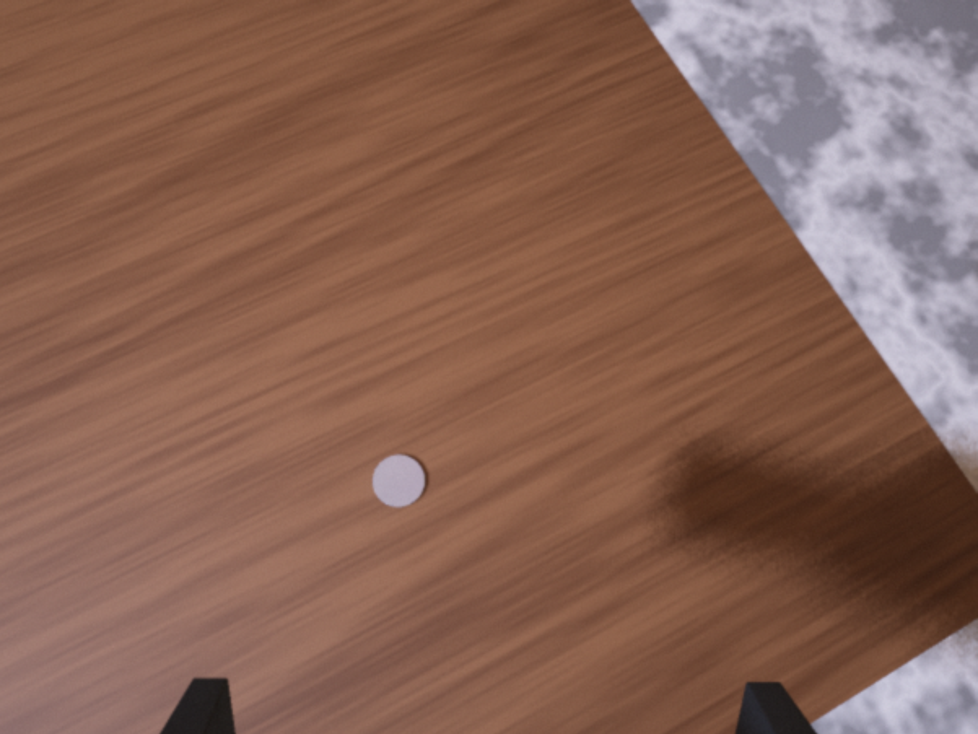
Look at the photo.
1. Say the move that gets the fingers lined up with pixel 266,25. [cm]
8.9 centimeters to the left, then 12.6 centimeters up
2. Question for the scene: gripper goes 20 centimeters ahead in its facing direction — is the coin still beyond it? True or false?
false
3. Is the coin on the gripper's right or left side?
left
